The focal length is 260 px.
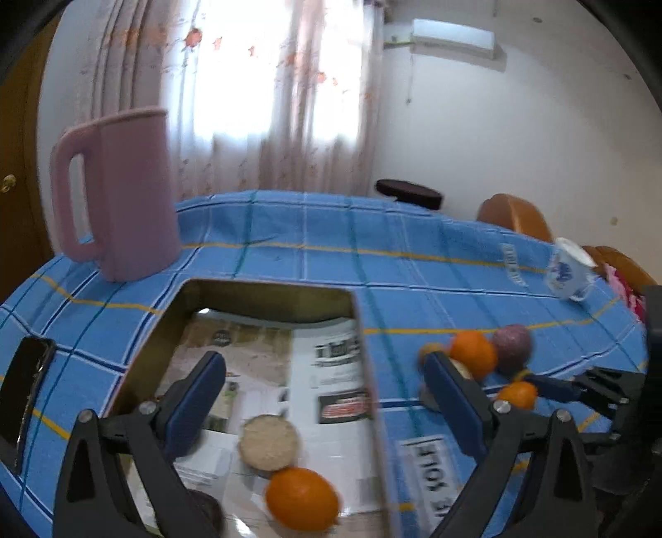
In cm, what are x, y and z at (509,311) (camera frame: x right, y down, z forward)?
(25.5, 4.0, 27.9)

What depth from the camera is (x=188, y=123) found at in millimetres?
728

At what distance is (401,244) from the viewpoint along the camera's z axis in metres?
0.38

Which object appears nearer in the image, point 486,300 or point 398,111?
point 486,300

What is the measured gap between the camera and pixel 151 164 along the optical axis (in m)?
0.23

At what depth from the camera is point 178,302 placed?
0.18 metres

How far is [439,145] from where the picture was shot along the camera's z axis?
78.94 inches

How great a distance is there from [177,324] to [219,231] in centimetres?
21.8

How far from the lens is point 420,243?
37.9 centimetres

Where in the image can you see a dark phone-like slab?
(27,380)

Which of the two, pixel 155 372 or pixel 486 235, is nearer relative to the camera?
pixel 155 372

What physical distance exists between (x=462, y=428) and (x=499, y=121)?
106.63 inches

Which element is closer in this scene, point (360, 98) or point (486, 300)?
point (486, 300)

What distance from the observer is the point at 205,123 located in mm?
815

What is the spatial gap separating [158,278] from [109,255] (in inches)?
3.07

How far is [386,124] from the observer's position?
2.12 meters

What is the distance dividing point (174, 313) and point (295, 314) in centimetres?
10.6

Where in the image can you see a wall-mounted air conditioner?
(453,39)

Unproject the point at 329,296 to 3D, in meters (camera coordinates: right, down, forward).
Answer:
(0.005, 0.012, 0.214)
